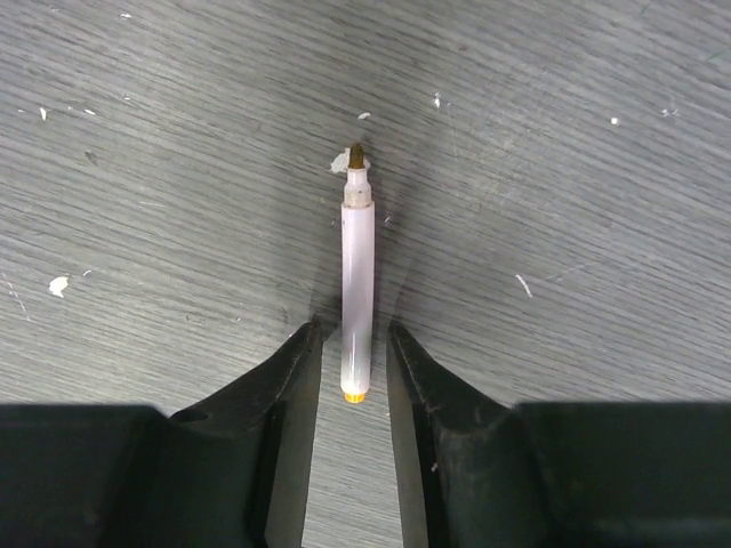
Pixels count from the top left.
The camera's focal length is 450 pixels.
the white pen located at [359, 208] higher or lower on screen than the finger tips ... higher
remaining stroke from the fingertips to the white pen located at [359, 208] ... 1.1 centimeters
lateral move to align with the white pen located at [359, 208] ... right by 0.2 centimeters
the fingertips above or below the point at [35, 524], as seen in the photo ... above
